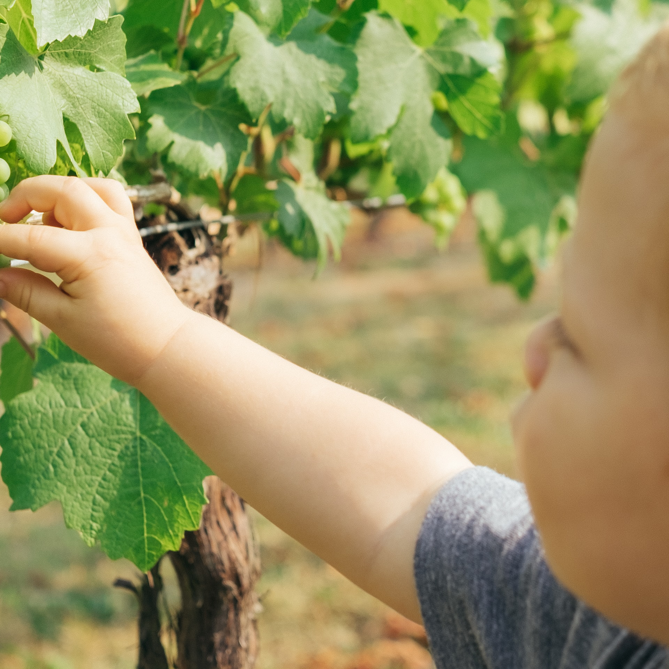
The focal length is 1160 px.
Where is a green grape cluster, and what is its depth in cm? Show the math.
Location: (441, 205)
Opposite edges: (437, 246), (446, 169)
Span in the image = sqrt((446 - 437)^2 + (246 - 169)^2) = 78 px
Physical span ≈ 6.1 cm
Distance = focal length * physical span / span in the image = 1160 * 6.1 / 78 = 90.7 cm
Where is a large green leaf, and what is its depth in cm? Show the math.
Location: (399, 101)
Opposite edges: (373, 13), (421, 191)
Span in the image = sqrt((421 - 373)^2 + (191 - 13)^2) = 184 px
Physical span ≈ 9.9 cm
Distance = focal length * physical span / span in the image = 1160 * 9.9 / 184 = 62.4 cm
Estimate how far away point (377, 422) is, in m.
0.50
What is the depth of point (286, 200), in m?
0.63
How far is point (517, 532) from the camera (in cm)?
47.2
